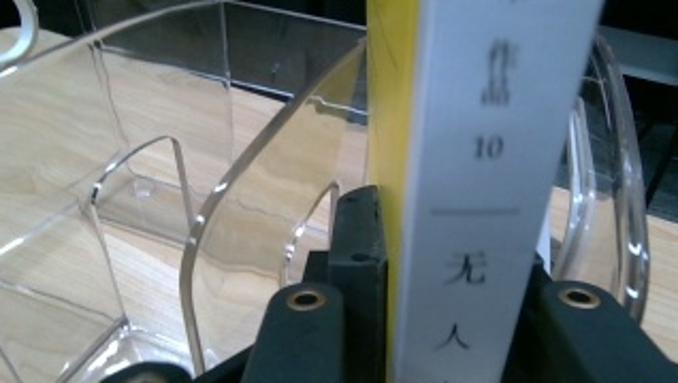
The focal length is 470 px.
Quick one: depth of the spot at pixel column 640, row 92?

Approximately 170.9 cm.

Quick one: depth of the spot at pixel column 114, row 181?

Approximately 30.3 cm.

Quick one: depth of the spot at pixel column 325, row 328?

Approximately 6.5 cm.

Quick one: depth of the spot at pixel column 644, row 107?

Approximately 172.7 cm.

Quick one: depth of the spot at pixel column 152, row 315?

Approximately 22.6 cm.

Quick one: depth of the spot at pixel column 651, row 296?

Approximately 24.7 cm.

